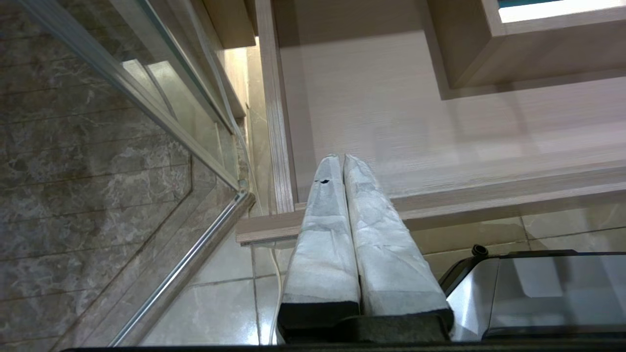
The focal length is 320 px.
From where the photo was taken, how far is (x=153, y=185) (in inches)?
26.74

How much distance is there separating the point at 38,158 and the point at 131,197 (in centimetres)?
23.7

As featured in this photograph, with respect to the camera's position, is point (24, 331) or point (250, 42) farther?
point (24, 331)

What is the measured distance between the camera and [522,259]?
1.384 feet

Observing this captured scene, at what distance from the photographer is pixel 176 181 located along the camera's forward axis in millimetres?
684

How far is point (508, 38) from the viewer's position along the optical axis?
370 mm

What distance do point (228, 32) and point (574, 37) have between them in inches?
19.23

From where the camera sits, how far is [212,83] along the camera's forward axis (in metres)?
0.56

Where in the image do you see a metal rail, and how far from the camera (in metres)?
(183,265), 0.616 metres

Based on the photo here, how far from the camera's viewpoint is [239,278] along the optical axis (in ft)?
2.11

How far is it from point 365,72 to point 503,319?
1.276ft

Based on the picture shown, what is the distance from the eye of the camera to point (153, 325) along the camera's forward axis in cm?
61.6

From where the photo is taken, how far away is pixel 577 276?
1.359 ft

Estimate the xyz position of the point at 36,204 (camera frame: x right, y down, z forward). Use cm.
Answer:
(-57.3, 4.3, 67.0)

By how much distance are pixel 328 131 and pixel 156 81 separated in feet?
0.74

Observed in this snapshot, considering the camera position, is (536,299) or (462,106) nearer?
(536,299)

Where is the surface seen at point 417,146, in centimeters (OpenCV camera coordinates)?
(15.5, -5.3, 45.0)

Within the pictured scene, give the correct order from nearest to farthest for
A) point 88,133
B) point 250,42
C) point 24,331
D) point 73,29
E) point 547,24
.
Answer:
point 73,29 < point 547,24 < point 250,42 < point 24,331 < point 88,133
